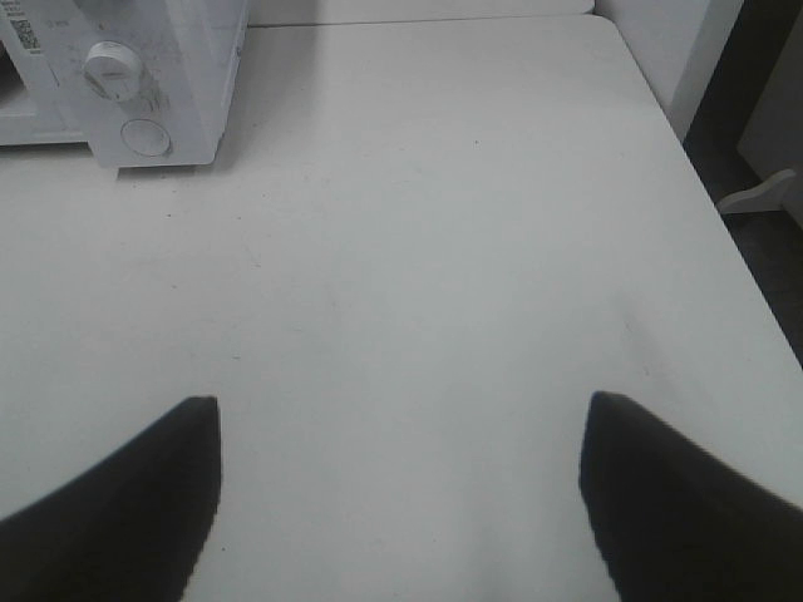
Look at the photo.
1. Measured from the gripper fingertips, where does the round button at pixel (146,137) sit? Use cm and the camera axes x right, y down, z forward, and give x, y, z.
(-19.9, -13.9, 37.3)
